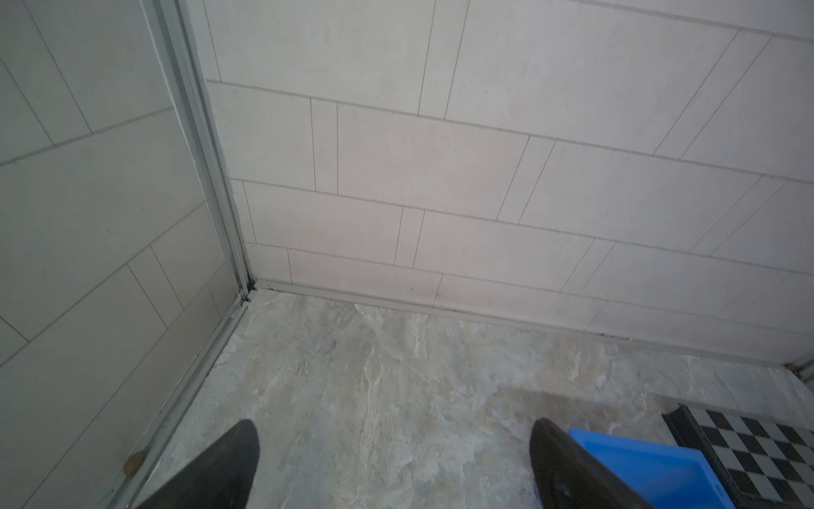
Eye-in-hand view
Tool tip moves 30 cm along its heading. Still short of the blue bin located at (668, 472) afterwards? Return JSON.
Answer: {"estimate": false}
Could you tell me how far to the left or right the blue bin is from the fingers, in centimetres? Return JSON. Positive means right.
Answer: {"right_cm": 31.8}
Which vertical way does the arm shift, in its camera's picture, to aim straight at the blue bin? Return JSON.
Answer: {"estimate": "down"}
